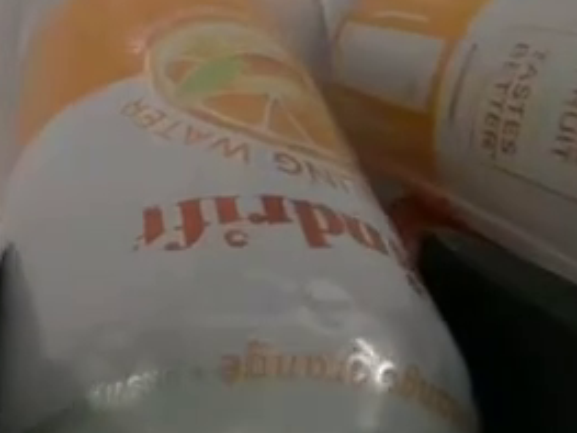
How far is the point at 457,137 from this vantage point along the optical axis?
14.4cm

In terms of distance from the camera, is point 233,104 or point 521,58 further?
point 521,58

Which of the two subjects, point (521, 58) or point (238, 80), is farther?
point (521, 58)

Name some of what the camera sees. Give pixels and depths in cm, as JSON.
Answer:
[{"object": "orange can", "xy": [209, 286], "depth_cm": 7.8}]

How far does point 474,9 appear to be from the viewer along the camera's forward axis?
0.476 feet

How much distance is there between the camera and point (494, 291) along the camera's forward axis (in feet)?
0.298

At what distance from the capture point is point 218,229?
0.272 ft

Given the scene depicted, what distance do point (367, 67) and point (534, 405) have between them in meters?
0.098

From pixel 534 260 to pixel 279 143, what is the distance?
6.3cm

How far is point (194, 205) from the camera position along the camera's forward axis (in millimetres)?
85

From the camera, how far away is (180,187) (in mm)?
87

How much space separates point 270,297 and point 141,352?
0.049 feet

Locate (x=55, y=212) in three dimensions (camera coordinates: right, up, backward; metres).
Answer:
(-0.030, 0.000, -0.088)

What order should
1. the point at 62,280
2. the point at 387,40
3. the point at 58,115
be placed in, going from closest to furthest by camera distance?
1. the point at 62,280
2. the point at 58,115
3. the point at 387,40

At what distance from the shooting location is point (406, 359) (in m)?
0.081

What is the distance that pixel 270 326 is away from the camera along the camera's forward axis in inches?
2.99

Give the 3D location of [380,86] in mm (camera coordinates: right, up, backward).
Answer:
(20, 29, -162)
